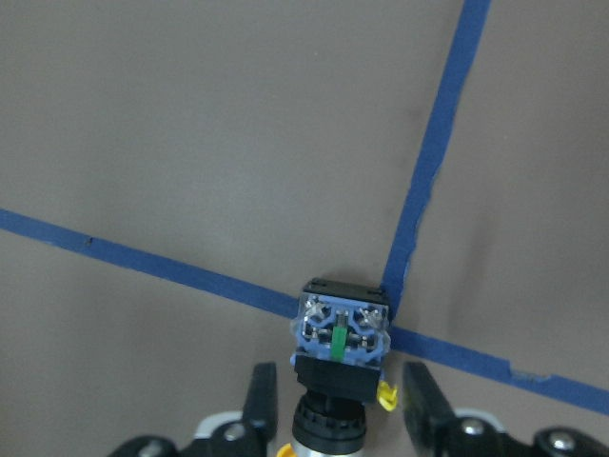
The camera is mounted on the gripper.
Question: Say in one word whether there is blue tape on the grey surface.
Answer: Yes

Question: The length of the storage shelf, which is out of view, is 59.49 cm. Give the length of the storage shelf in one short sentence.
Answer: The storage shelf is 59.49 cm long.

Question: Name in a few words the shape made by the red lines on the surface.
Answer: The lines are blue, forming a junction.

Question: depth from camera for the contact block located at (341, 334)
In inches, please.
Answer: 6.2 inches

Question: what is distance of pixel (393, 268) to the camera
In inches, please.
Answer: 7.2 inches

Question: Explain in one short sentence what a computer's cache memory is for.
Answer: Cache memory keeps frequently used data close to the processor so it can be accessed quickly.

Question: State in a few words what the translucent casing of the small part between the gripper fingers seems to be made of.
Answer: Clear plastic

